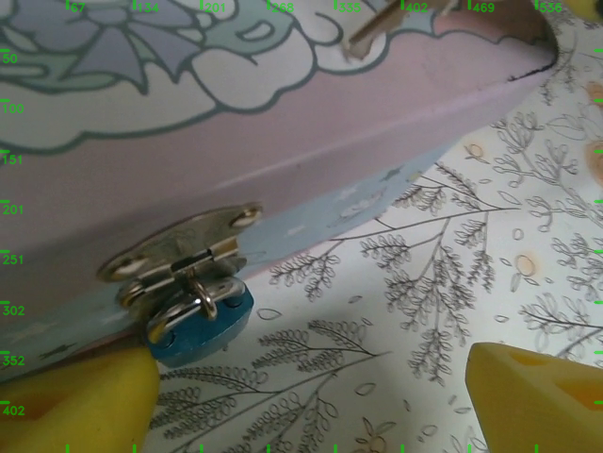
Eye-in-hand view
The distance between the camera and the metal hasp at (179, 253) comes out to 61mm.
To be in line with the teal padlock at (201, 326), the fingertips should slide 26mm to the left.
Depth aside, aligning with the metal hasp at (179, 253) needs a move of 23mm to the left and 41mm up.
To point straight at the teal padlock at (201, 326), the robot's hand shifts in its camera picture up.
